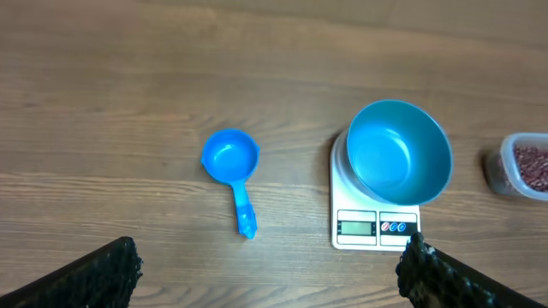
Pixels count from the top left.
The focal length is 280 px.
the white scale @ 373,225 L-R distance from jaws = Right 16.4 cm
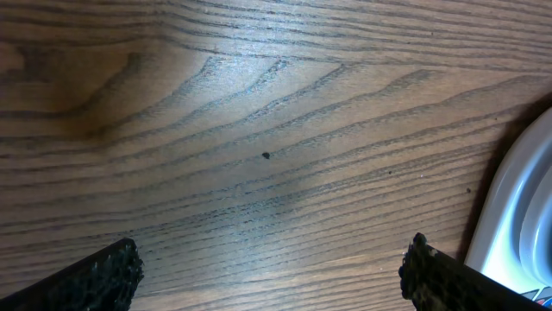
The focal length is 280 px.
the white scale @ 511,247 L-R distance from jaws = Right 16.9 cm
